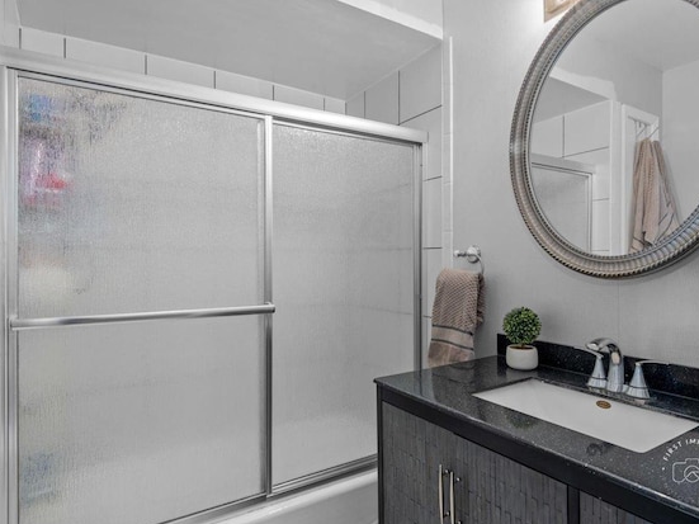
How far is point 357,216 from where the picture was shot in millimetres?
1730

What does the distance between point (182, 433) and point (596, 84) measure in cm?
162

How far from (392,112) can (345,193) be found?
22.6 inches

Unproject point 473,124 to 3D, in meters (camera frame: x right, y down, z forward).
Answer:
(0.46, -0.51, 1.63)

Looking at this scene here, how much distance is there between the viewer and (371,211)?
1765 millimetres

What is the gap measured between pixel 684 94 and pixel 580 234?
1.34 ft

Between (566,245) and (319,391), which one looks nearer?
(566,245)

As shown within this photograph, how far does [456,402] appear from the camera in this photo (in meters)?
1.01

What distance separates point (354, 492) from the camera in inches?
64.7

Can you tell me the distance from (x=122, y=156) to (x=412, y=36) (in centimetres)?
115

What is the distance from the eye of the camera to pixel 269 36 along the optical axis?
171 centimetres

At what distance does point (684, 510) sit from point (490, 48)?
4.79ft

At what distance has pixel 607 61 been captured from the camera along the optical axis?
1.21m

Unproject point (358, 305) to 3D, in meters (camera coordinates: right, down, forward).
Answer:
(0.04, 0.17, 1.73)

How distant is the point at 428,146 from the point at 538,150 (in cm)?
56

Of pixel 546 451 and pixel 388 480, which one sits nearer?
pixel 546 451

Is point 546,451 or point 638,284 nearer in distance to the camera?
point 546,451

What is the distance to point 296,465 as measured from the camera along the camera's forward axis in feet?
5.21

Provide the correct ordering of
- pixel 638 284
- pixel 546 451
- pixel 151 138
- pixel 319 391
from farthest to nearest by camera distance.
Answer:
pixel 319 391
pixel 151 138
pixel 638 284
pixel 546 451

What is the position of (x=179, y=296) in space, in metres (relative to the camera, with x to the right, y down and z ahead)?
(-0.53, 0.11, 1.38)

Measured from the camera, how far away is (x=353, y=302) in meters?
1.72

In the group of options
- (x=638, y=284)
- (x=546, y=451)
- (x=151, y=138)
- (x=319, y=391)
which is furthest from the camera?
(x=319, y=391)

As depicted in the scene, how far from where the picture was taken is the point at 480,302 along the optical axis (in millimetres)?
1554
